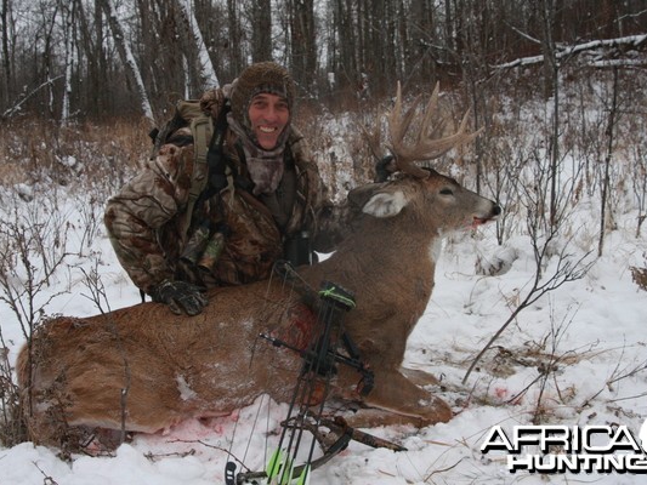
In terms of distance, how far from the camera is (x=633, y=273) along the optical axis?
451 centimetres

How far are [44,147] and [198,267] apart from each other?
8930 mm

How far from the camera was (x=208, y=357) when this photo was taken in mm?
3167

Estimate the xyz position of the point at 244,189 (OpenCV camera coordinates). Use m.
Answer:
(-0.48, -0.32, 3.75)

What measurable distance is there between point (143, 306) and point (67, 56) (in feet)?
65.5

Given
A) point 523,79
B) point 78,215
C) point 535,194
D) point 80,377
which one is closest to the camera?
point 80,377

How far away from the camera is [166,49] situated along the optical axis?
8.15 m

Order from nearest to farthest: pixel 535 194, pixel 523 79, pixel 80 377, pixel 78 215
pixel 80 377 < pixel 535 194 < pixel 78 215 < pixel 523 79

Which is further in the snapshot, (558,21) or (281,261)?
(558,21)

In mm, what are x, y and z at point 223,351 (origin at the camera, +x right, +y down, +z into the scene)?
(-512, 560, 3183)

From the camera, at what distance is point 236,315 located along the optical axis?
328 cm

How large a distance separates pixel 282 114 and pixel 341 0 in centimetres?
2237

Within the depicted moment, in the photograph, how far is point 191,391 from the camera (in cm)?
313

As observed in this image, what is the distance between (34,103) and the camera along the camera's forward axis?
20.3m

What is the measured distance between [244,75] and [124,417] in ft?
6.64

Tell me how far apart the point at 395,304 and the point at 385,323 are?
0.13 m

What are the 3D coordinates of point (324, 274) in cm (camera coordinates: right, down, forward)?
(1, 18, 351)

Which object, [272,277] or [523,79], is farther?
[523,79]

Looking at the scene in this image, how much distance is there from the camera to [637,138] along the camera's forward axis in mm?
9258

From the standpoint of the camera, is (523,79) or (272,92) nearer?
(272,92)

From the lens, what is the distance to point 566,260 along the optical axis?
16.7ft

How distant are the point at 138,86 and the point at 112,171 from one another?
10.1ft

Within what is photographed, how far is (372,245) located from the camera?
12.0 feet
